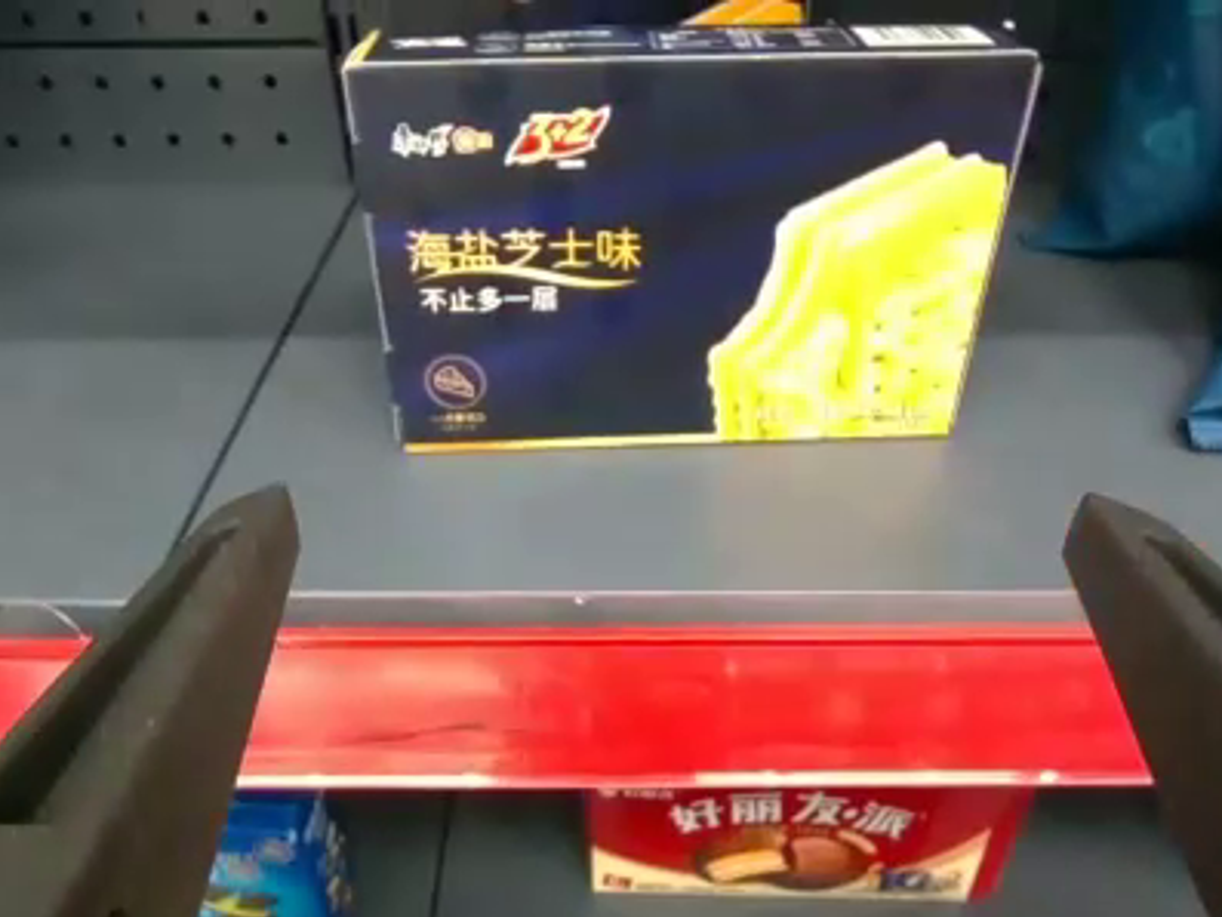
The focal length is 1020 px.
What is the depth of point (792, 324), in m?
0.292
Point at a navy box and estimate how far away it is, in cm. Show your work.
Location: (684, 229)
Opposite edges: (366, 238), (1006, 220)
Span in the image = √((1006 - 366)² + (238 - 220)²) = 640 px
Actual span ≈ 17.9 cm
Depth = focal length × actual span / span in the image = 1020 × 17.9 / 640 = 28.5 cm
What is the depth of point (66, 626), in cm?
24.5
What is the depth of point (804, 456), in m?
0.298
